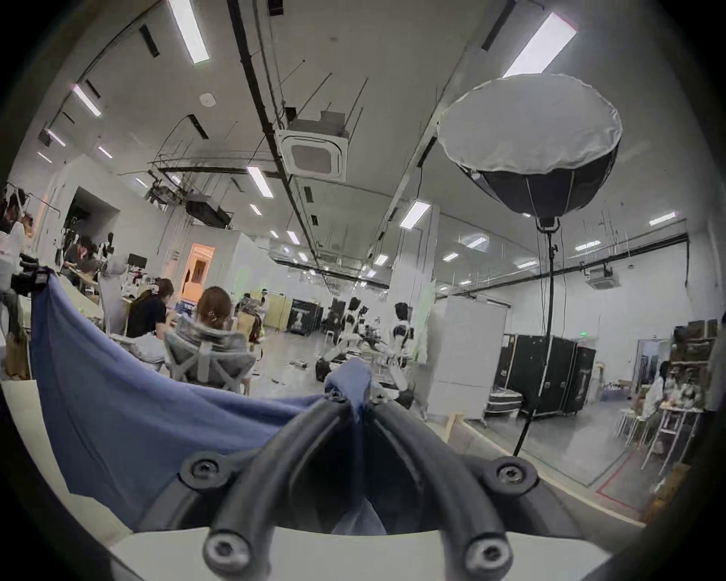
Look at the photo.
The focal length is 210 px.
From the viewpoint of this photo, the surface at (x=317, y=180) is 6.027 metres away.
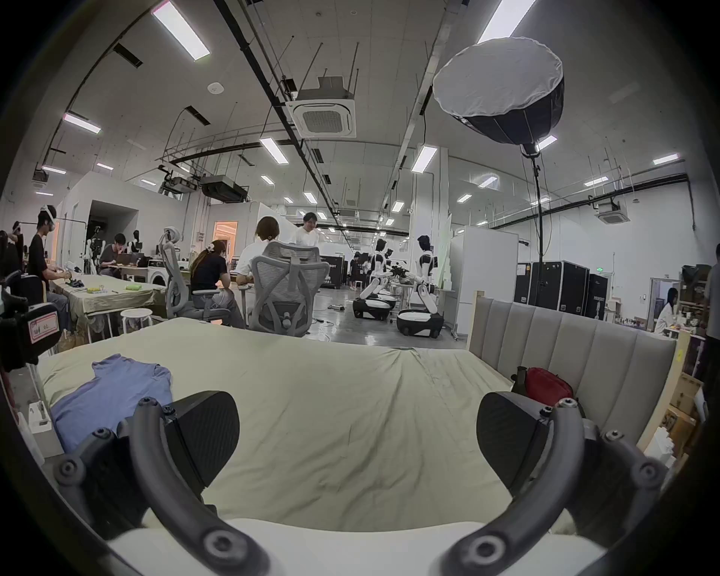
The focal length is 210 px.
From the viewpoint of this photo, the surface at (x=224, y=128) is 4.368 metres away.
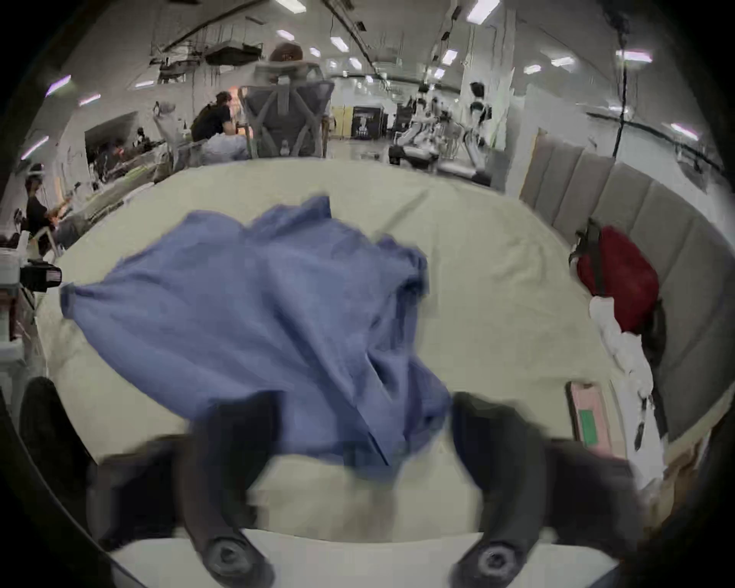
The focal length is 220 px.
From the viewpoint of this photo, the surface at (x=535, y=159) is 0.647 metres away.
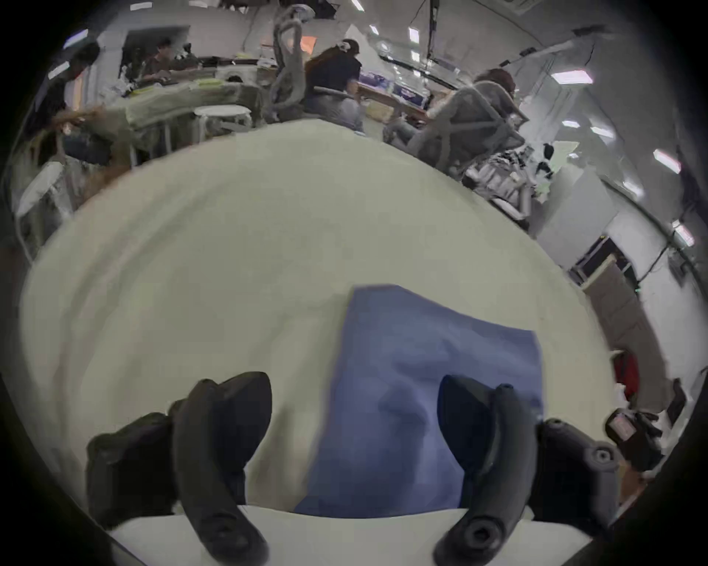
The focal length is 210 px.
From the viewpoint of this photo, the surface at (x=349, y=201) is 0.315 metres away.
